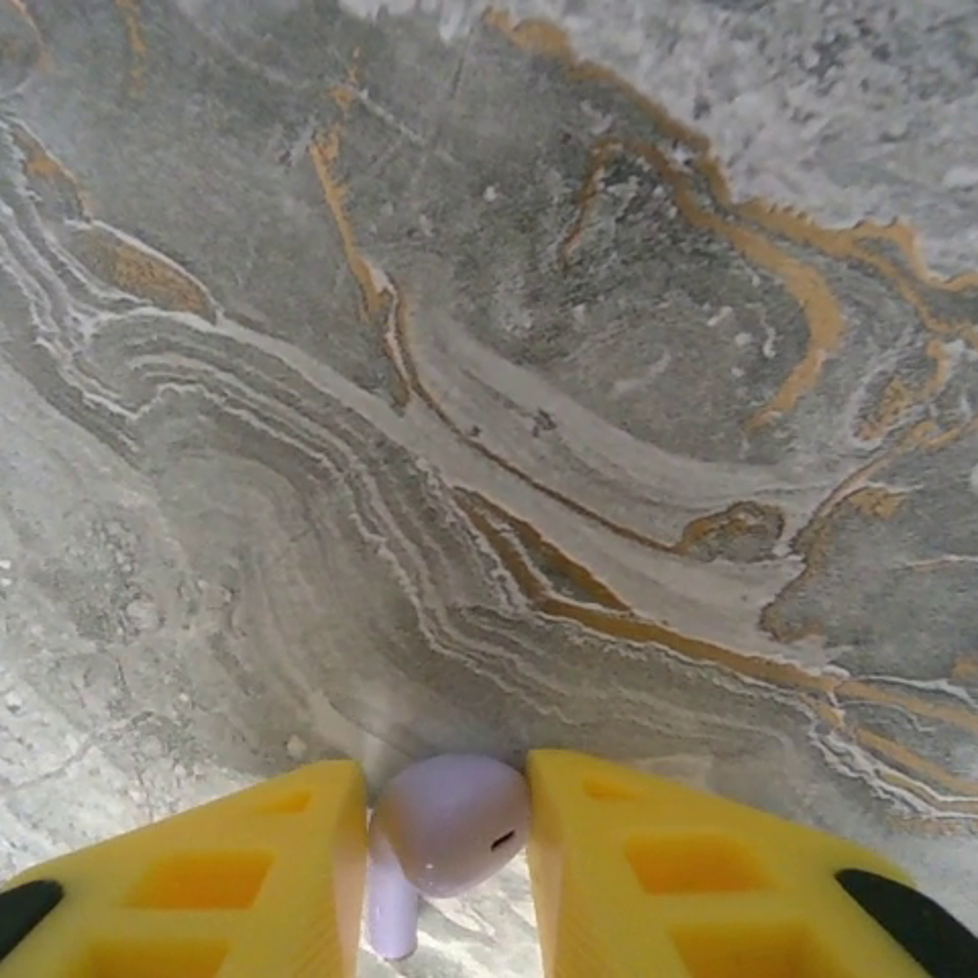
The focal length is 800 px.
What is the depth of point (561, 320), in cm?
7.5
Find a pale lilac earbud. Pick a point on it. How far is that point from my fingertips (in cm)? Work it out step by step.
Where the fingertips would meet: pixel (445, 791), depth ≈ 9.3 cm
Pale lilac earbud: pixel (449, 824), depth ≈ 8.6 cm
Forward = object depth − fingertip depth = 8.6 − 9.3 = -0.7 cm
Right of the fingertips ≈ 0.0 cm
Down from the fingertips ≈ 0.1 cm
Straight-line distance = √(forward² + right² + down²) = √((-0.7)² + 0.0² + 0.1²) = 0.7 cm
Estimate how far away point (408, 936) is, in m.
0.10
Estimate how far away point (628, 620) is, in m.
0.09
